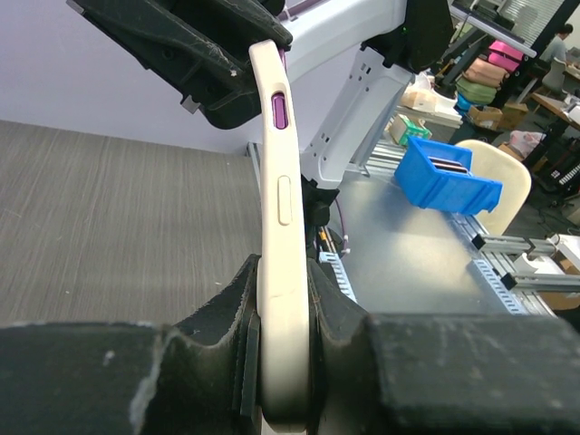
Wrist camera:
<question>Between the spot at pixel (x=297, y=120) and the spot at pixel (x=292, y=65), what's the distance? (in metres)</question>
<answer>The spot at pixel (x=297, y=120) and the spot at pixel (x=292, y=65) are 0.482 m apart.</answer>
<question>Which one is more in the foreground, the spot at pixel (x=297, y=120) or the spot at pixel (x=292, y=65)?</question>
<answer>Comparing the spot at pixel (x=297, y=120) with the spot at pixel (x=292, y=65), the nearer to the camera is the spot at pixel (x=292, y=65).</answer>
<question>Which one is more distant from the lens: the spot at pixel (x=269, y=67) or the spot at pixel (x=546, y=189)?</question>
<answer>Of the pair the spot at pixel (x=269, y=67) and the spot at pixel (x=546, y=189), the one farther out is the spot at pixel (x=546, y=189).</answer>
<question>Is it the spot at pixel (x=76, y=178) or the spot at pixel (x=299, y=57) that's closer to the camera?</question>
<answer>Of the spot at pixel (x=76, y=178) and the spot at pixel (x=299, y=57), the one in front from the camera's view is the spot at pixel (x=299, y=57).</answer>
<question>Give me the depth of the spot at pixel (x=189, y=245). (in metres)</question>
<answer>In this image, the depth of the spot at pixel (x=189, y=245) is roughly 0.562 m.</answer>
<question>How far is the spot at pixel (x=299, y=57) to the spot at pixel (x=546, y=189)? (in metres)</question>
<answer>The 3D distance between the spot at pixel (x=299, y=57) and the spot at pixel (x=546, y=189) comes to 4.172 m.</answer>
